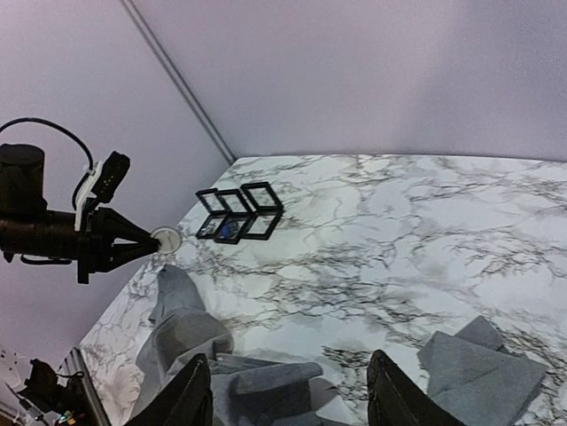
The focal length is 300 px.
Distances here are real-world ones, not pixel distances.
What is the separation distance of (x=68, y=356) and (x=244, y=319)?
0.579 meters

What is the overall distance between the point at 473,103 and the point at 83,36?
85.4 cm

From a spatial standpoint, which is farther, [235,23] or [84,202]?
[235,23]

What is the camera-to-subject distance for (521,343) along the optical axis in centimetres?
22.6

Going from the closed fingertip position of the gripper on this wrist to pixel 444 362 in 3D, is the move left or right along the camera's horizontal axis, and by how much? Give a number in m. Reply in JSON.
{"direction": "right", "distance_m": 0.156}

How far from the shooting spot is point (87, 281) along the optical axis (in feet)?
0.946

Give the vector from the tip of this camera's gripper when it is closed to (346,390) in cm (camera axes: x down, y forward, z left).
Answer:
(14.5, 19.7, -6.8)

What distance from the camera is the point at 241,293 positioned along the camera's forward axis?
48.2 centimetres

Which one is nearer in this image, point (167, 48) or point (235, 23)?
point (235, 23)

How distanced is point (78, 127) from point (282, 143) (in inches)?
20.22

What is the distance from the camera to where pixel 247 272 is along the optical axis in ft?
1.686

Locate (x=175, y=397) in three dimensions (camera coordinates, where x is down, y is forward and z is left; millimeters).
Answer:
(48, 65, 28)

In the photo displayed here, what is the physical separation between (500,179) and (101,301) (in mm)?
913

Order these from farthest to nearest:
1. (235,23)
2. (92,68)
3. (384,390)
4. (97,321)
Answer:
1. (97,321)
2. (92,68)
3. (235,23)
4. (384,390)

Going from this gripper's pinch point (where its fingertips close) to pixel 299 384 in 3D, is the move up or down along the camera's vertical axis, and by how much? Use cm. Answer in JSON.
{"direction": "down", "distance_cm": 12.0}

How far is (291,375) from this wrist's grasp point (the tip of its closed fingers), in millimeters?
193

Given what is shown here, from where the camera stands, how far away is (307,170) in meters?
0.662

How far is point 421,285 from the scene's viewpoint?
0.342 meters

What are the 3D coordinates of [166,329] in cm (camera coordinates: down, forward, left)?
(18.6, 43.0, 18.8)

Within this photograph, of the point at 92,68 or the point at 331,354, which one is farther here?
the point at 92,68

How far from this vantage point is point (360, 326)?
13.56 inches

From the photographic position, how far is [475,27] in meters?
0.299

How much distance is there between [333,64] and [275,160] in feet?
1.089

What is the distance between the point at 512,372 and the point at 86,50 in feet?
3.167

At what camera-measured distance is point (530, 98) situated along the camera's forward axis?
0.315 meters

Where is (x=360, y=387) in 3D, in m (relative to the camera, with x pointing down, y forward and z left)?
(0.192, 0.287, -0.083)

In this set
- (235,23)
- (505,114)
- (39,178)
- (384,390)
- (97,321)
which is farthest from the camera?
(97,321)
